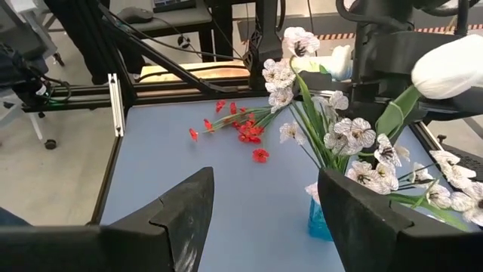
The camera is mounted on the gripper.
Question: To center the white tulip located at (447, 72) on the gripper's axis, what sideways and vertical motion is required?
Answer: right by 5.2 in, up by 1.5 in

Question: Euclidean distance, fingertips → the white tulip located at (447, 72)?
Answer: 6.2 in

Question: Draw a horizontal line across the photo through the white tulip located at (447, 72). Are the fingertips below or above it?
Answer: below

